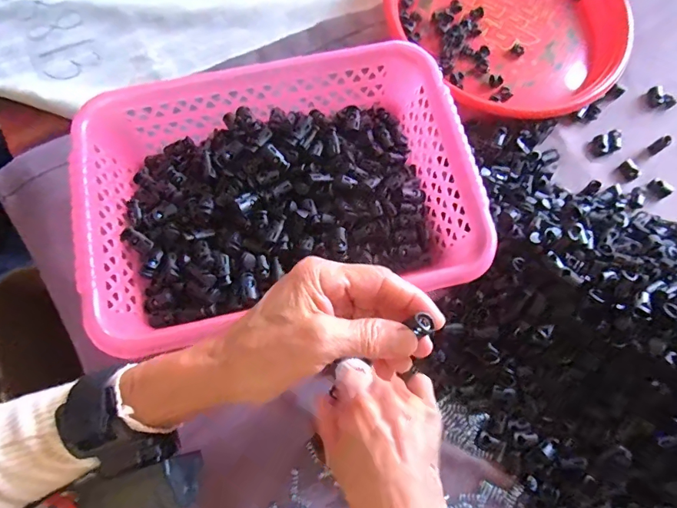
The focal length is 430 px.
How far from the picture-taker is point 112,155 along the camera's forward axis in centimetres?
37.0

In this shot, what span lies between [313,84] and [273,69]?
0.038 metres

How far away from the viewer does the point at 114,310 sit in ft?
1.060

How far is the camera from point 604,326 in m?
0.335

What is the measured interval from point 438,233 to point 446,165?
60 mm

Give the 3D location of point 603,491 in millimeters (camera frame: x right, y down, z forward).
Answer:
(200, 180, 326)

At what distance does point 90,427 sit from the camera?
23.2 centimetres

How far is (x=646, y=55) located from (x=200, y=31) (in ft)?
1.594

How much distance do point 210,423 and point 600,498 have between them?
0.304 meters

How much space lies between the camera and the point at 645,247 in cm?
36.3

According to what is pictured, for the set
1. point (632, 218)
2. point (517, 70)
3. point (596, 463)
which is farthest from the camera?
point (517, 70)

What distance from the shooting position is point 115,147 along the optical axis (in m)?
0.375

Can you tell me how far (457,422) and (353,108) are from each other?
0.955 feet

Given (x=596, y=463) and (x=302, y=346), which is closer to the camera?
(x=302, y=346)

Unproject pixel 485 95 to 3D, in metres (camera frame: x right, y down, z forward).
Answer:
(0.150, -0.162, 0.441)

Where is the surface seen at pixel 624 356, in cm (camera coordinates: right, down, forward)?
(22.2, 8.0, 33.5)

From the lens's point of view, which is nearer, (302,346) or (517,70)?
(302,346)

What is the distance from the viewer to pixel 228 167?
0.376m

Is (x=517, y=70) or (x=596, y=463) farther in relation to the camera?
(x=517, y=70)

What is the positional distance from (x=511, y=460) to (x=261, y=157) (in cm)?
32.6

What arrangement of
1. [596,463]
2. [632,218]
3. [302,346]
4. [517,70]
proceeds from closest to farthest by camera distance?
[302,346], [596,463], [632,218], [517,70]

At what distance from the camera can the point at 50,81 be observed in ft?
1.469

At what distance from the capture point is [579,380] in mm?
344
